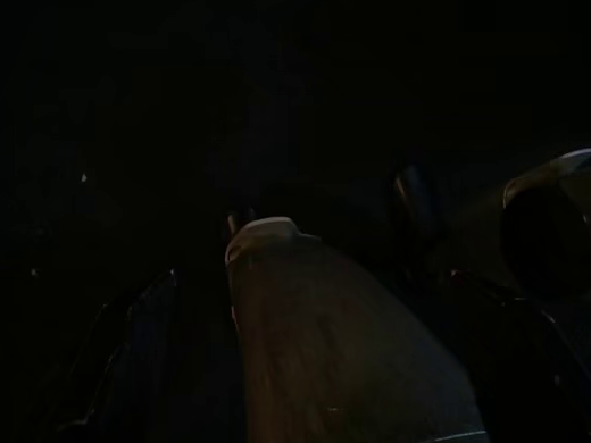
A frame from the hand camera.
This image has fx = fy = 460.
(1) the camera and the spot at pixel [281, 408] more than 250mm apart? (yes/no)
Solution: No
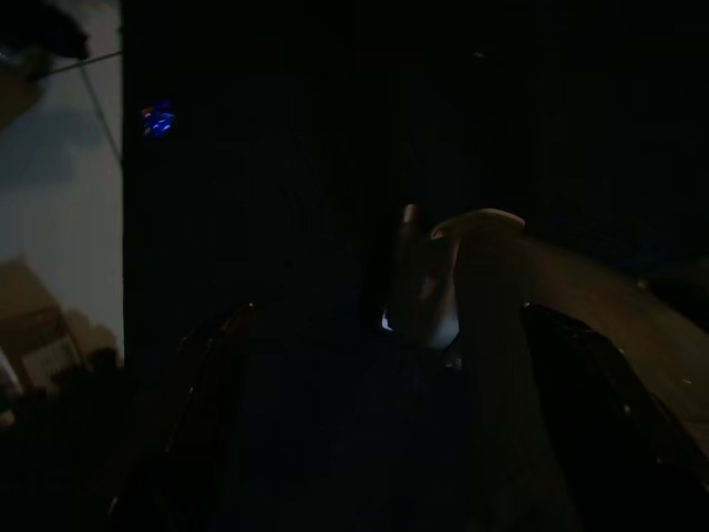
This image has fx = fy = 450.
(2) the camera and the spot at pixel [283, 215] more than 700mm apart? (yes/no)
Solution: No
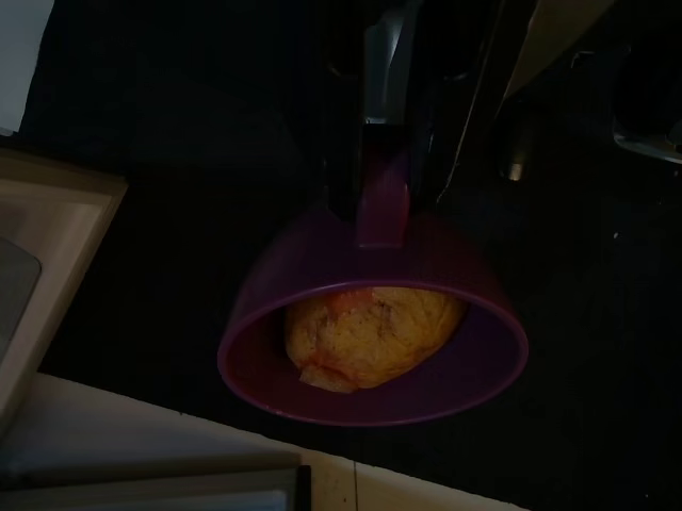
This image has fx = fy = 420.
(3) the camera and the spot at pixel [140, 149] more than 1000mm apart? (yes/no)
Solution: No
